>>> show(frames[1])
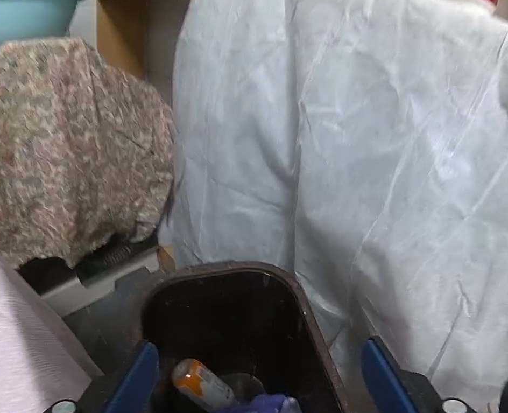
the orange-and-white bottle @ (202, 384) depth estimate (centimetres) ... 46.3
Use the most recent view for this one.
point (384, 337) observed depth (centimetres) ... 33.0
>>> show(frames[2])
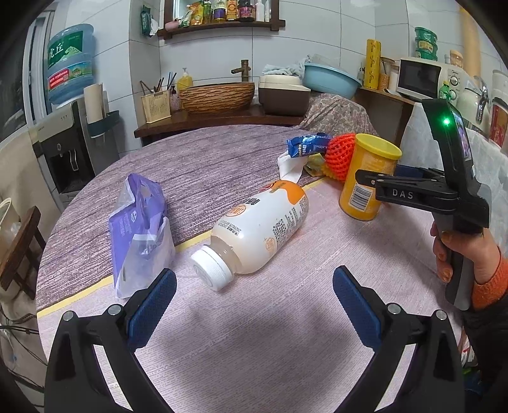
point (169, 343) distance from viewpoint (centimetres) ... 13.1
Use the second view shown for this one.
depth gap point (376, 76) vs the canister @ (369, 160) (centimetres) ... 59.4
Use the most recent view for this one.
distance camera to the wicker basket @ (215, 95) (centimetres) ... 71.1
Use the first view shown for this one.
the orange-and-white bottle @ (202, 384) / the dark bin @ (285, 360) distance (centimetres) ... 14.2
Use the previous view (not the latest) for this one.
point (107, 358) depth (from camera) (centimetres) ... 80.9
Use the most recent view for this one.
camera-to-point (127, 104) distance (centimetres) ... 68.2
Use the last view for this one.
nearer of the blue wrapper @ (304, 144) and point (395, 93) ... blue wrapper @ (304, 144)
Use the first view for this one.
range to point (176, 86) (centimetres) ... 56.4
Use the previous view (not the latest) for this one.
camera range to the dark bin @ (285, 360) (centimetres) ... 43.9
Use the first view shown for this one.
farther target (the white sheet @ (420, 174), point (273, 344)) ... point (273, 344)
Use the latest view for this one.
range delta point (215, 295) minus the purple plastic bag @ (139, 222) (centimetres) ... 2.4
